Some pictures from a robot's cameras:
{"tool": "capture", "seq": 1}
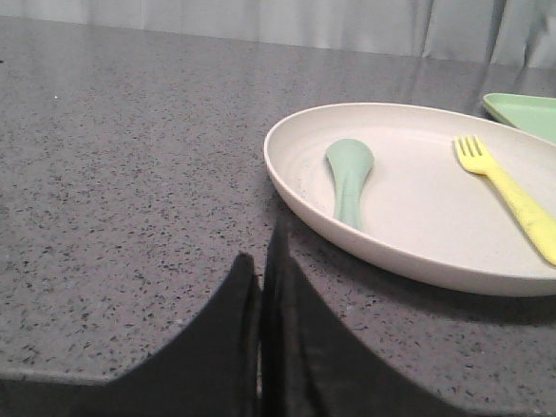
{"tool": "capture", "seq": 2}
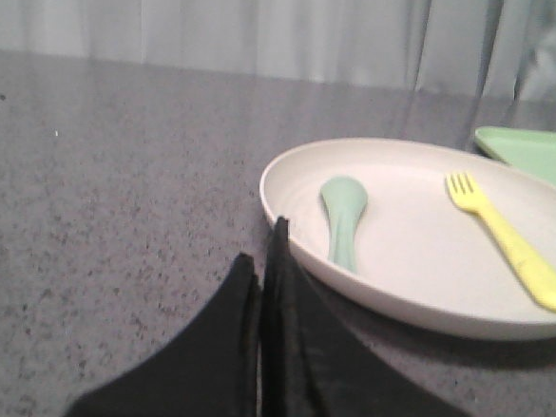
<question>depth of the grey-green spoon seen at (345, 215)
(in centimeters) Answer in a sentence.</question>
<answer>It's 31.4 cm away.</answer>
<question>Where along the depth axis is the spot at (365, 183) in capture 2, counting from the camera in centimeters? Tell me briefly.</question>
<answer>37.9 cm or so.</answer>
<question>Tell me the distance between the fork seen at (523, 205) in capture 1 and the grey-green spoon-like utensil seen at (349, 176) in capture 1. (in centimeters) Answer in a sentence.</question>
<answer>It's about 10.7 cm.</answer>
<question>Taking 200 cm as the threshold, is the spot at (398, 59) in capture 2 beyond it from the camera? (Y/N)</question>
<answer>N</answer>
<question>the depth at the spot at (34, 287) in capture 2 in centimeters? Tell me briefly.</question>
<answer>24.0 cm from the camera.</answer>
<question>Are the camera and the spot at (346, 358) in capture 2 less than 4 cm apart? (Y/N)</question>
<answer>N</answer>
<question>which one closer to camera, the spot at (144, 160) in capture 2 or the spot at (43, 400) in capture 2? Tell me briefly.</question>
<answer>the spot at (43, 400) in capture 2</answer>
